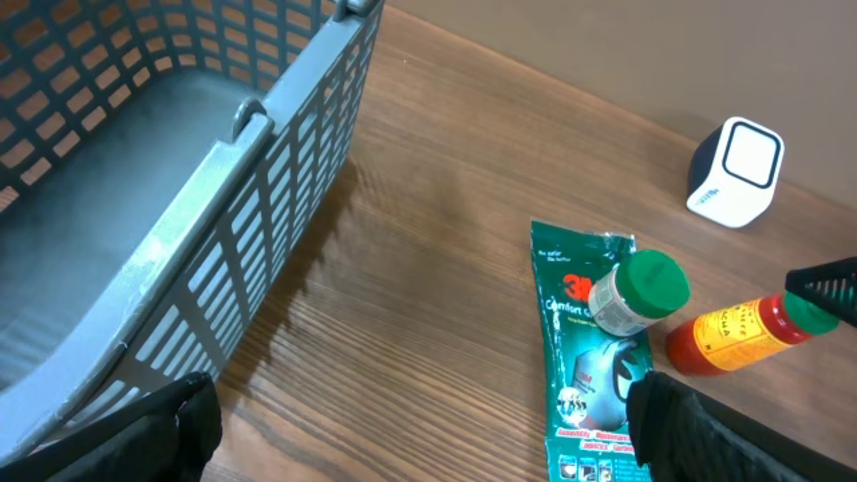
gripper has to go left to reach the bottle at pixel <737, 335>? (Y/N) N.
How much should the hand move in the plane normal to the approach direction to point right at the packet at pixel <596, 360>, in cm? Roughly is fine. right 17, then down 24
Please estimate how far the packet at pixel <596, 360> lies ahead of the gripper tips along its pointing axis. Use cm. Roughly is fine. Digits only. 28
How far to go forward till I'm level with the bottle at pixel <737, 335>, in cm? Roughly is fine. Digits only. 26
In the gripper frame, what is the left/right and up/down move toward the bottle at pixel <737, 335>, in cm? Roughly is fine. right 29, then down 19
